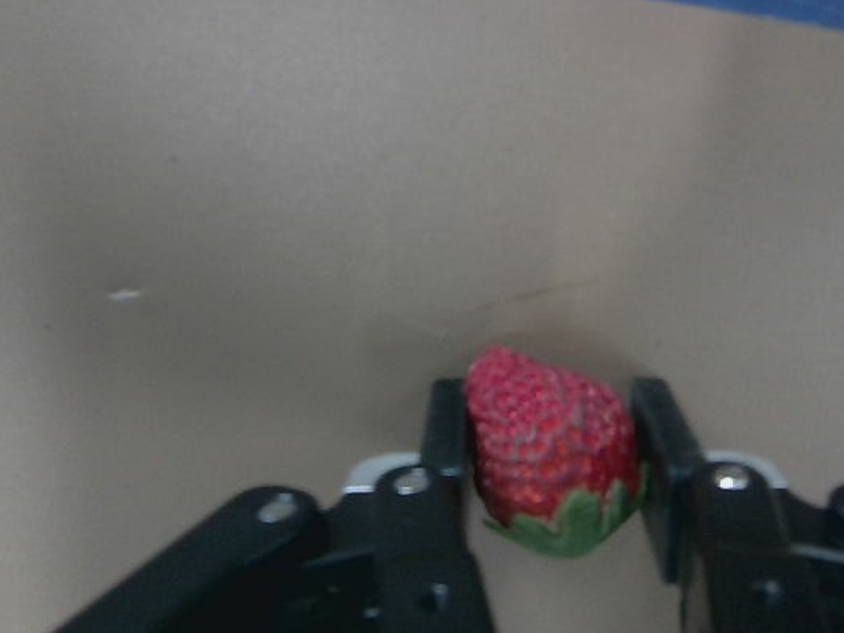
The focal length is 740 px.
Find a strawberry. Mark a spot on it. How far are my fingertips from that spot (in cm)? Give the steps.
Where the fingertips would meet: at (551, 429), depth ~ 15.9 cm
Strawberry: at (557, 470), depth ~ 12.6 cm
Ahead = object depth - fingertip depth = 12.6 - 15.9 = -3.3 cm
Right of the fingertips ~ -0.1 cm
Down from the fingertips ~ -0.1 cm
Total distance = sqrt(ahead**2 + right**2 + down**2) = sqrt((-3.3)**2 + (-0.1)**2 + (-0.1)**2) = 3.3 cm
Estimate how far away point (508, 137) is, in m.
0.13
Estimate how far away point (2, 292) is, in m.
0.14
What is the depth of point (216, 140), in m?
0.13
